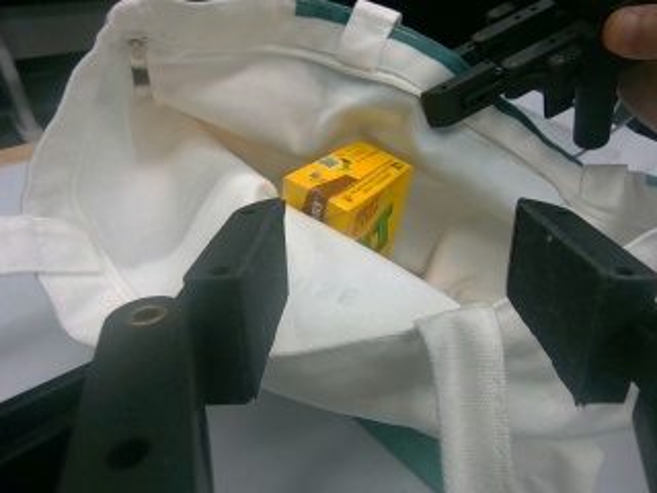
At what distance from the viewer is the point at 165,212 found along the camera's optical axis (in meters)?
0.238

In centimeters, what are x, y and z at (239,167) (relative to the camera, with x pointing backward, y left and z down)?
(-23.9, 4.6, -4.1)

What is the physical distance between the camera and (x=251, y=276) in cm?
7.9

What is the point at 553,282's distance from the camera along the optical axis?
0.088m

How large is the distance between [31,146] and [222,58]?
11.47 inches

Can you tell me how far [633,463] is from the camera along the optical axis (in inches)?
9.42

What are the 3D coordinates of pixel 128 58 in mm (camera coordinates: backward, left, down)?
(-232, 99, -94)

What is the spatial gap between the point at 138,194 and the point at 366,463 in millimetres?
182

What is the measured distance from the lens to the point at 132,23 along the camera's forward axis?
22.3 cm

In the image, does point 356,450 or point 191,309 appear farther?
point 356,450

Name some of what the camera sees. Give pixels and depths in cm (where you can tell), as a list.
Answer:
- strap (465, 378)
- carton (350, 194): 22.1 cm

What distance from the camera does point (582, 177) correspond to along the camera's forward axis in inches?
9.61

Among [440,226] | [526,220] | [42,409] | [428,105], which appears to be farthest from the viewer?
[440,226]

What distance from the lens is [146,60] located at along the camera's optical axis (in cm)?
23.5

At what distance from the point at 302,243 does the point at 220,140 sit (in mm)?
101

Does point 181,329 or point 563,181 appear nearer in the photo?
point 181,329

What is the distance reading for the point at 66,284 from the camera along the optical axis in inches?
8.39

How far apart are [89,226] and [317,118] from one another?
0.420ft
